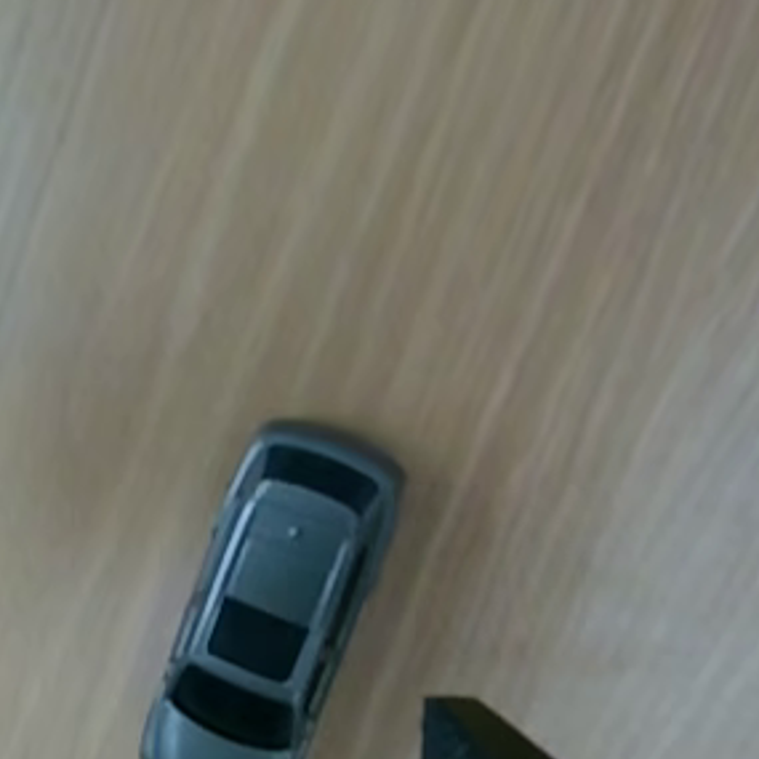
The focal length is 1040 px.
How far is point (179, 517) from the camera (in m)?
0.178
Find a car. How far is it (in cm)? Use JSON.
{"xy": [302, 536], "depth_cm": 15.6}
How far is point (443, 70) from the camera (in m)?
0.161
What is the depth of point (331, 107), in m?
0.164
